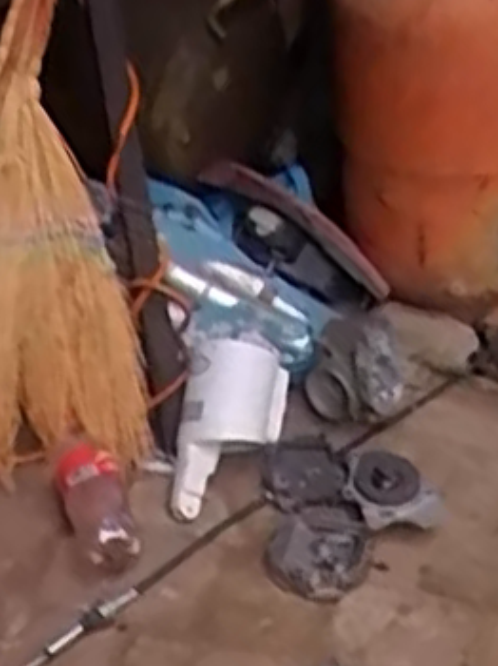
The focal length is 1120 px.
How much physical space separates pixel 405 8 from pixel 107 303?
0.463 meters

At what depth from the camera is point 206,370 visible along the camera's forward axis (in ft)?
4.094

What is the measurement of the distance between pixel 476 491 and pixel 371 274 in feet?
1.006

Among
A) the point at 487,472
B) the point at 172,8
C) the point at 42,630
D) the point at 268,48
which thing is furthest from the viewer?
the point at 268,48

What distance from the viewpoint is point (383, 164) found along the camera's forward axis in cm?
140.0

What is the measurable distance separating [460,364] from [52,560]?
0.595 m

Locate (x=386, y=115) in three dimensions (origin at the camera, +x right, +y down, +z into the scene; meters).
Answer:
(0.168, -0.263, 1.371)

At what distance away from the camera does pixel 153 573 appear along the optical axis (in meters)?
1.170

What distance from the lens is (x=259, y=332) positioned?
131.8 cm

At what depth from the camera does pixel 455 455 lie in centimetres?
126.5

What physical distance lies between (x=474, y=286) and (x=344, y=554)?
457mm

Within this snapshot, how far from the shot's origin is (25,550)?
1203 mm

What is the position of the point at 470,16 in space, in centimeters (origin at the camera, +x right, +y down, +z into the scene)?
(24.8, -35.3, 126.4)

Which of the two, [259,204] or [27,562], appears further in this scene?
[259,204]

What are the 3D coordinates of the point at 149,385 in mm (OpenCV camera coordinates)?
(-114, 61, 1301)

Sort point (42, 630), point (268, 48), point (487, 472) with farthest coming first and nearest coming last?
1. point (268, 48)
2. point (487, 472)
3. point (42, 630)

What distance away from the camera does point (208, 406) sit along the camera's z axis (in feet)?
4.027

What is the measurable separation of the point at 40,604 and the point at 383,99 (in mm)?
705

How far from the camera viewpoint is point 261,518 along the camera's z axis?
1.211m

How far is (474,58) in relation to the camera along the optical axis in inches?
50.09

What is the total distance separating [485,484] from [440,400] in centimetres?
15.4

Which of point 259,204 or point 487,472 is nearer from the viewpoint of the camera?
point 487,472

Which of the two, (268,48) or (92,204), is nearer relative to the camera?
(92,204)
